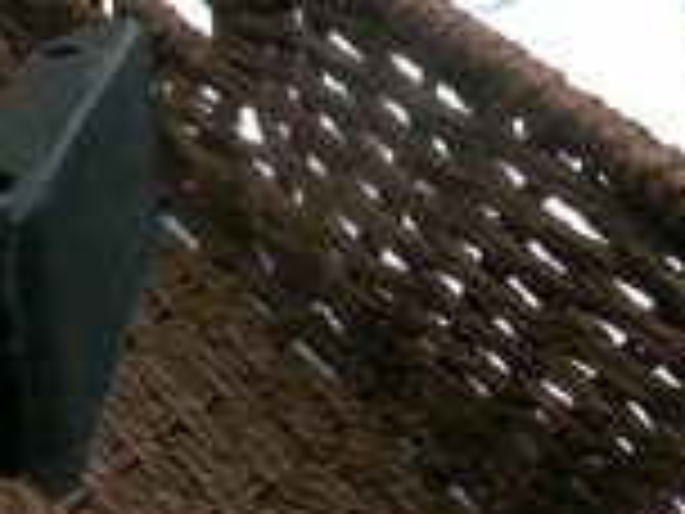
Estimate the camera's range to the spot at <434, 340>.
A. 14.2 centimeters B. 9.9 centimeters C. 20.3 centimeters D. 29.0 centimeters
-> C
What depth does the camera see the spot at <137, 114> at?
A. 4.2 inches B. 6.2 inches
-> A
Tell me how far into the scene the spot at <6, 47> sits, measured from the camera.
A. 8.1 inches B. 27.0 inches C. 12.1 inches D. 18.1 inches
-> C
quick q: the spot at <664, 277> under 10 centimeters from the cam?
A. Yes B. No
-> B
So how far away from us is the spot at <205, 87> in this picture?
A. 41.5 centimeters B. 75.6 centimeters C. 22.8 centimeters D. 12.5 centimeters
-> C
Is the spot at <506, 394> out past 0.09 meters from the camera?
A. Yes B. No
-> A
